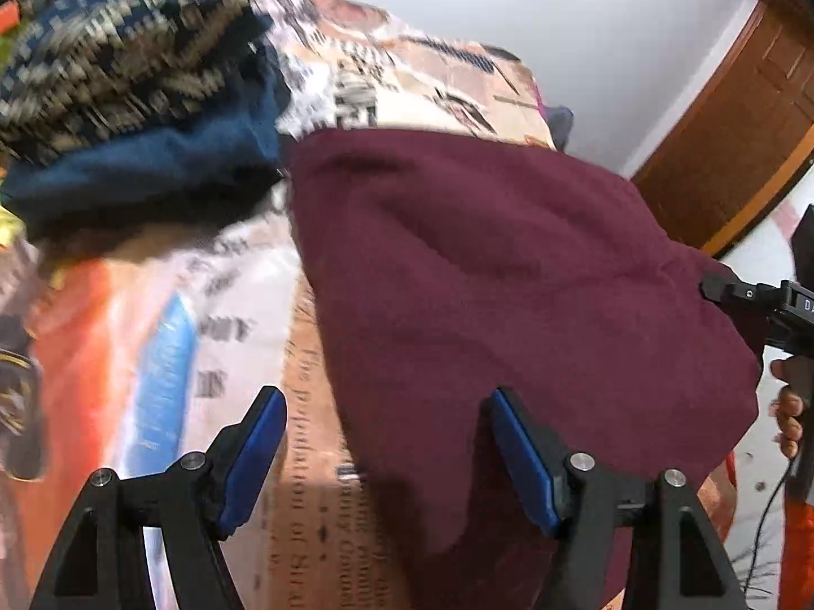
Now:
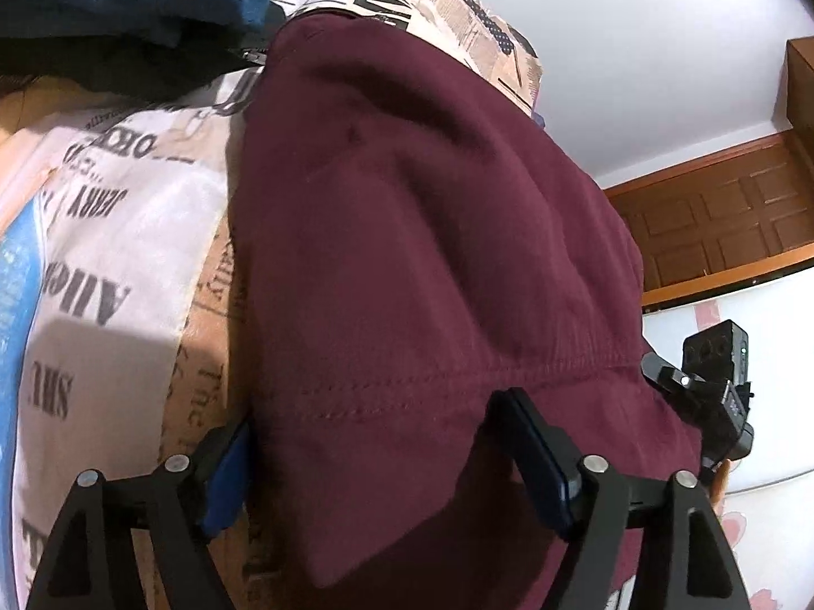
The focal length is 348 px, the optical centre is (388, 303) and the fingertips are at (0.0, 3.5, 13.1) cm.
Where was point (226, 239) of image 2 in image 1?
[305, 281]
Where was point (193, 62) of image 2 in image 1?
[247, 188]
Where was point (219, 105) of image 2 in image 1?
[274, 208]
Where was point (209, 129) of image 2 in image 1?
[275, 223]
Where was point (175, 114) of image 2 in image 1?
[250, 221]
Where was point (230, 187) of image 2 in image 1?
[298, 252]
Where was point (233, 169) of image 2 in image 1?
[297, 241]
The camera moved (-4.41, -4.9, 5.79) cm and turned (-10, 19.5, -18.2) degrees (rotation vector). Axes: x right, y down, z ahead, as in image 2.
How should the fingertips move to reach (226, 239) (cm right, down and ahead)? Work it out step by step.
Match in image 1: (305, 281)
Lens distortion: small
With the camera's turn undone = (305, 281) rotated by (10, -19.5, 18.2) degrees = (184, 159)
Disparity in y = 159 - 239 = -80 px
Pixels from centre = 159 - 303 = -144 px
Depth = (focal length * move down - pixels from centre * move ahead) / disparity = (348 * (-4.9) - (-144) * 5.79) / (-80) = (-1705.2 - (-833.76)) / (-80) = -871.44 / (-80) = 10.9 cm
Right of the camera ~ -5.6 cm
Down from the camera ~ -2.2 cm
From the fingertips = (right, down, depth) - fingertips = (-5.6, -2.2, 10.9) - (0.0, 3.5, 13.1) = (-5.6, -5.7, -2.2) cm
Would the fingertips close on that exact spot? no
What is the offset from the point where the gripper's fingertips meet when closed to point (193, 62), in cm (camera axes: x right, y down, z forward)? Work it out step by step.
Match in image 1: (247, 188)
Lens distortion: too large to triangulate
Depth by eye ~ 11.5 cm
Right of the camera ~ -9.2 cm
Down from the camera ~ -11.4 cm
From the fingertips = (right, down, depth) - fingertips = (-9.2, -11.4, 11.5) - (0.0, 3.5, 13.1) = (-9.2, -14.9, -1.6) cm
Would the fingertips close on that exact spot? no
